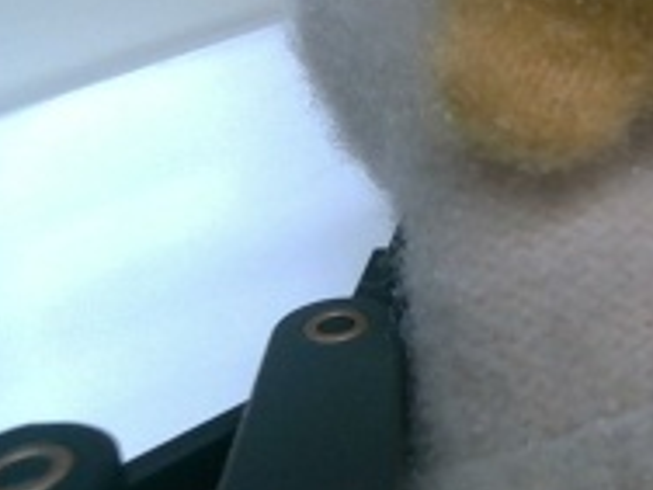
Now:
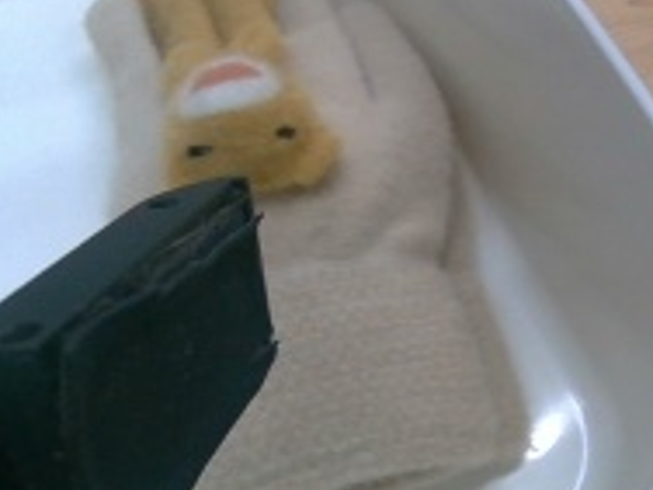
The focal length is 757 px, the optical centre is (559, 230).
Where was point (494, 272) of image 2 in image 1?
hidden
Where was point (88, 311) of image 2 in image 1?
on the gripper
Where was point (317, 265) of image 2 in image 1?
hidden
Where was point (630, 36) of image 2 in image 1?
out of view
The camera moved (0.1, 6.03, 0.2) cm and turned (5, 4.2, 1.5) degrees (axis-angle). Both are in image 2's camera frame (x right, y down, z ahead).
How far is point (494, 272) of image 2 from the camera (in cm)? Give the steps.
In image 1: hidden, so can't triangulate
Depth ≈ 22.1 cm
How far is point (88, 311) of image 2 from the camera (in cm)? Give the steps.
In image 1: it moves with the camera, so can't triangulate
Depth ≈ 6.4 cm
